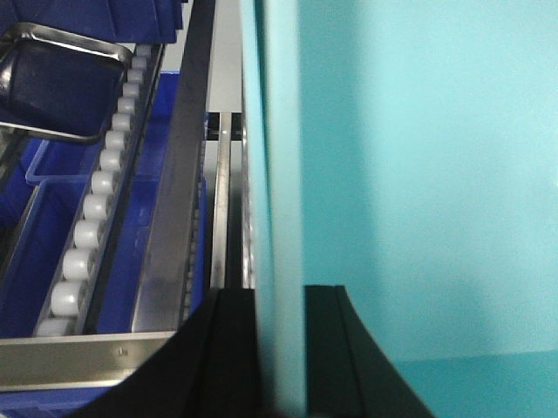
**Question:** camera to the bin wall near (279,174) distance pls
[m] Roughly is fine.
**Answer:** 0.08 metres.

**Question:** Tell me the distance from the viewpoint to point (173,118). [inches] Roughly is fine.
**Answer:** 19 inches.

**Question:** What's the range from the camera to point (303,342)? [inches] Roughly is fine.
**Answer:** 3 inches.

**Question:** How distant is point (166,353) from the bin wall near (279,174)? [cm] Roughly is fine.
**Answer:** 4 centimetres.

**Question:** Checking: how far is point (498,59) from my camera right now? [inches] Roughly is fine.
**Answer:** 8 inches.

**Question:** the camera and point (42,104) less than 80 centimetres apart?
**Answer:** Yep.

